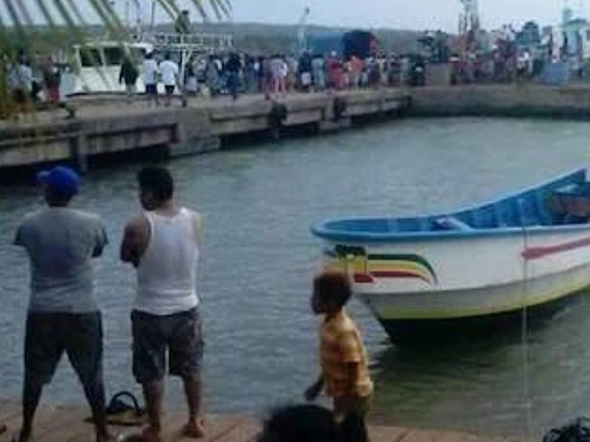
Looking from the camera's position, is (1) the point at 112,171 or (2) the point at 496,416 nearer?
(2) the point at 496,416

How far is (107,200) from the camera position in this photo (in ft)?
80.6

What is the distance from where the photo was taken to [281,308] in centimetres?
1426

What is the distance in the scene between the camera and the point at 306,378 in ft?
37.7

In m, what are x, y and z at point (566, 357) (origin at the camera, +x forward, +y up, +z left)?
(12.06, -1.37, -2.72)

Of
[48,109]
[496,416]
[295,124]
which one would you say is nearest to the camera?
[48,109]

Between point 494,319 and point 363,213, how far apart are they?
11038 millimetres

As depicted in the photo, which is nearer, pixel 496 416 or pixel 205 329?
pixel 496 416

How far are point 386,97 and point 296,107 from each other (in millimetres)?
7911

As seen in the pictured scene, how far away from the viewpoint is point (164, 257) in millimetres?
5691

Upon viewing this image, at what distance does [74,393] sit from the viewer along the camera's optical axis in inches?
428

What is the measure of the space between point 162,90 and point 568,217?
18.8m

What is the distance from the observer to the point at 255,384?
11343 millimetres

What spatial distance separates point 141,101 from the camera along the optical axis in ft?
104

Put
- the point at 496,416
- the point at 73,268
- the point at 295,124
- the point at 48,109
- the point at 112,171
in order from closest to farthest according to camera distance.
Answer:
the point at 48,109, the point at 73,268, the point at 496,416, the point at 112,171, the point at 295,124

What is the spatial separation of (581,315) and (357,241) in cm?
368

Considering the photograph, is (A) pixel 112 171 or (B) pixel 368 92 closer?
(A) pixel 112 171

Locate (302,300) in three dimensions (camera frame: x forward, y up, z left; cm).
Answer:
(1463, -96, -9)

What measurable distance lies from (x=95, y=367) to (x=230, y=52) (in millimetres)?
35414

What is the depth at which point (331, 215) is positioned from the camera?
895 inches

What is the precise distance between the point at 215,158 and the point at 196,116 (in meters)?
1.39

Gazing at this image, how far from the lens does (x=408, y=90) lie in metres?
46.8

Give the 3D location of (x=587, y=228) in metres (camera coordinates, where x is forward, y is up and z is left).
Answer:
(13.18, -0.08, -3.20)
